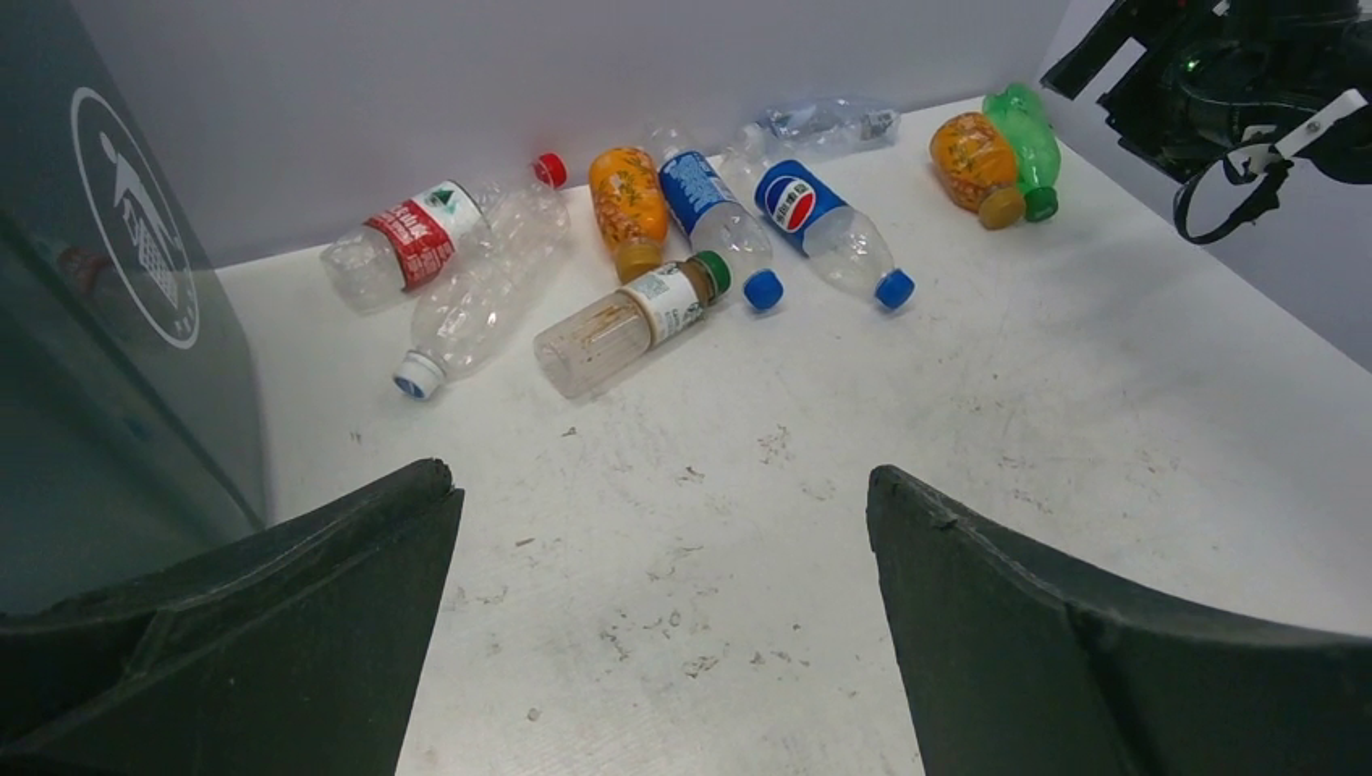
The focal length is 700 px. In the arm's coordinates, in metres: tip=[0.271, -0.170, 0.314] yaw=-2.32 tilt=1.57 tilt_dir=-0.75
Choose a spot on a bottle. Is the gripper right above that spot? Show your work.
Bottle: at (644, 314)
Where the gripper would land: (640, 774)
Offset right in the image ≈ -0.011 m
Offset up in the image ≈ 0.307 m
Image right, in the arm's axes = (cos(yaw), sin(yaw)) = (cos(-2.32), sin(-2.32)) = (-0.681, -0.732)
Image up, in the arm's axes = (-sin(yaw), cos(yaw)) = (0.732, -0.681)
Move = offset right × image right + offset up × image up = -0.011 × (-0.681, -0.732) + 0.307 × (0.732, -0.681) = (0.232, -0.201) m
Goal = tip + move = (0.271, -0.170) + (0.232, -0.201) = (0.503, -0.371) m
Distance to move = √(0.232² + (-0.201)²) = 0.307 m
Lined up (within 0.02 m)? 0.307 ≥ 0.02, so no
